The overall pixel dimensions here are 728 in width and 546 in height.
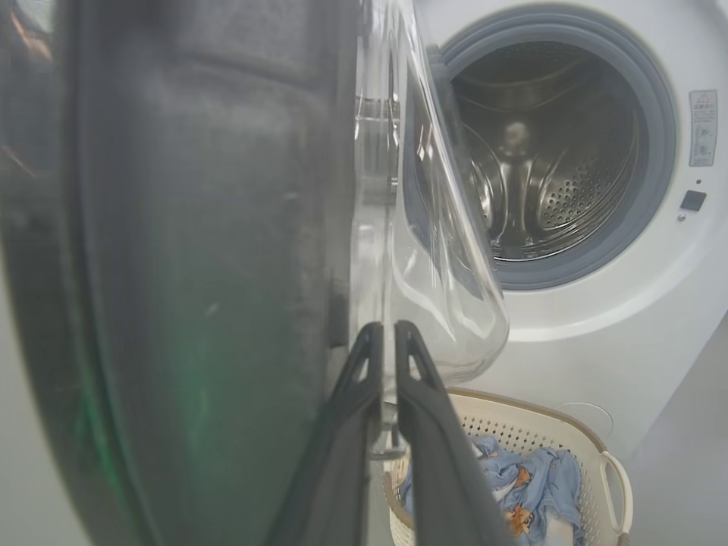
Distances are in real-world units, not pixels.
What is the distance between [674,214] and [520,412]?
338 millimetres

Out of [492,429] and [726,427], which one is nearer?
[492,429]

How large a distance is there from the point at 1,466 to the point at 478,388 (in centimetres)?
74.5

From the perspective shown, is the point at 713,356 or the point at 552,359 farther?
the point at 713,356

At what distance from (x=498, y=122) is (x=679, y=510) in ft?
2.454

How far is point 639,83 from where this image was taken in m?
0.369

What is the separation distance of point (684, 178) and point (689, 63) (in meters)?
0.121

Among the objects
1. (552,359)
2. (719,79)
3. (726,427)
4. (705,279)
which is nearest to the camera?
(719,79)

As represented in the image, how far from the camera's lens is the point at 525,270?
1.658 feet

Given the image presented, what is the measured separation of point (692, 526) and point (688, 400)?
12.77 inches

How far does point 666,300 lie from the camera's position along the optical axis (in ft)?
1.432

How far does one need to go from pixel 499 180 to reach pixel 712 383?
0.694 m

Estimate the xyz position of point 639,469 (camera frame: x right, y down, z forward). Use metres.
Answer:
(0.477, 0.342, 0.577)

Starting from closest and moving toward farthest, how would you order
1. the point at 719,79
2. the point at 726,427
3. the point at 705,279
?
1. the point at 719,79
2. the point at 705,279
3. the point at 726,427

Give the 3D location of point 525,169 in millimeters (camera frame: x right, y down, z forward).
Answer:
(333, -214, 752)

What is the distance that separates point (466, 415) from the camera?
56.1 centimetres

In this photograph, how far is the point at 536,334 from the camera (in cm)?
52.4

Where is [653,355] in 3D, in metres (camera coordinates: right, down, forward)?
(0.402, 0.114, 0.473)

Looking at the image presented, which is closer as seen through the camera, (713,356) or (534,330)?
(534,330)

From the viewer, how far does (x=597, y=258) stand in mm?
461

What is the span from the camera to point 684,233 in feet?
1.359

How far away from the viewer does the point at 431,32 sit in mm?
416

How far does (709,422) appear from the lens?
2.194 ft
